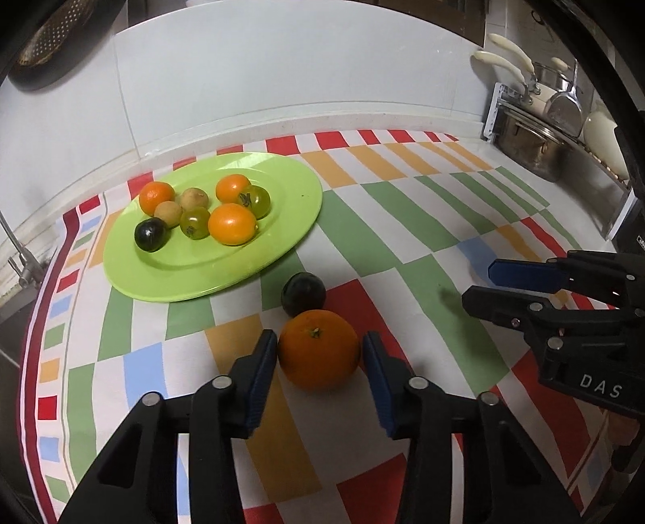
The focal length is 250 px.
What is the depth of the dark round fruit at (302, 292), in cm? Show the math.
Real size ≈ 2.6 cm
Endpoints: (280, 299), (324, 286)
Size in the image = √((324 - 280)² + (299 - 286)²) = 46 px
Depth = focal length × real size / size in the image = 250 × 2.6 / 46 = 14.1 cm
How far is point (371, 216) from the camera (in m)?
0.214
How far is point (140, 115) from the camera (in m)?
0.210
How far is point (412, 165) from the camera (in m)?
0.293
